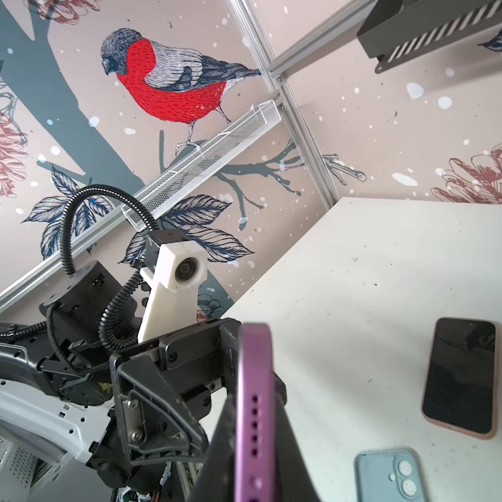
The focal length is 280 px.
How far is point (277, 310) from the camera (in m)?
0.68
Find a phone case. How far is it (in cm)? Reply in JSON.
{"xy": [386, 471], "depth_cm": 34.0}
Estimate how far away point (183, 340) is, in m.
0.22
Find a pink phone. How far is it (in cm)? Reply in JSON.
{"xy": [255, 401], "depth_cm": 6.0}
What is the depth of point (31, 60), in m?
0.58
